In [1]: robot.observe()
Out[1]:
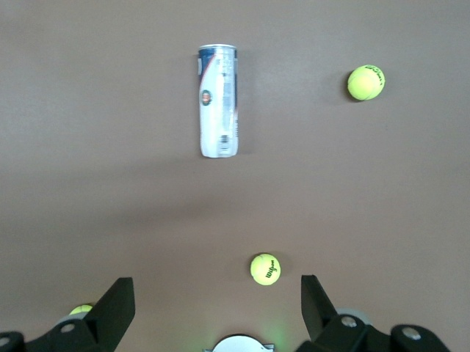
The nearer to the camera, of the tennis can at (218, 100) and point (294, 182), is the tennis can at (218, 100).
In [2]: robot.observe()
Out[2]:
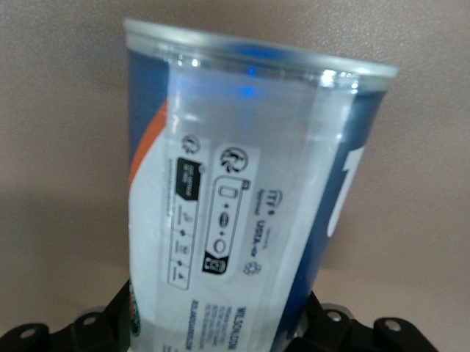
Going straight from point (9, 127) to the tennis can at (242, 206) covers 13.3cm.
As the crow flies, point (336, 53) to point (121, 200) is 12.7cm.
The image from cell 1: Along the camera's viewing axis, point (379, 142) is 62.3cm out.
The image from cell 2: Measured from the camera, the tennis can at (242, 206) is 8.2cm away.
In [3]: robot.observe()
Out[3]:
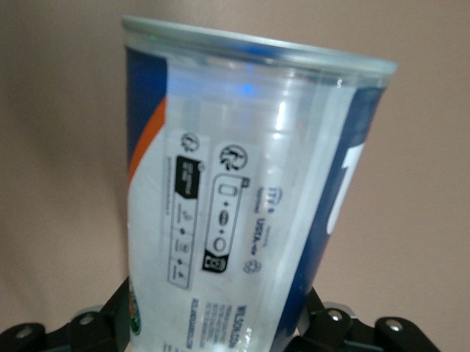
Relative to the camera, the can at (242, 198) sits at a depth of 8.6cm.
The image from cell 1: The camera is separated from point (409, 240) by 67.5cm.
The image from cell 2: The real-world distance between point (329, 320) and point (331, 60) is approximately 9.0cm.
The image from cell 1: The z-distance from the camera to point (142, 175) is 64.3cm.
